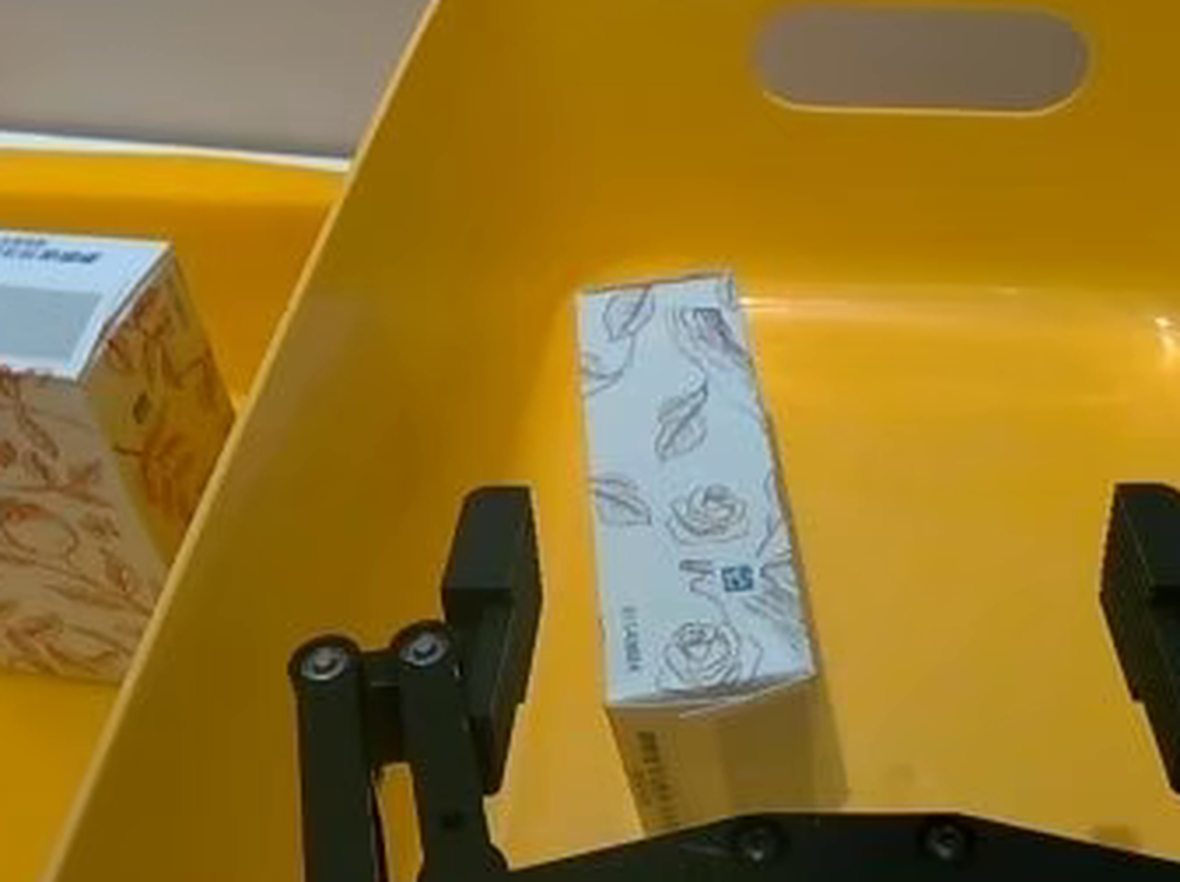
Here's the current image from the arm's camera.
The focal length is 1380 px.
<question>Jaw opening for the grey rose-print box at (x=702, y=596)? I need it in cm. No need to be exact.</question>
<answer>3 cm</answer>
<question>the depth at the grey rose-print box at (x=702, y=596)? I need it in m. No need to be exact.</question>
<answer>0.23 m</answer>
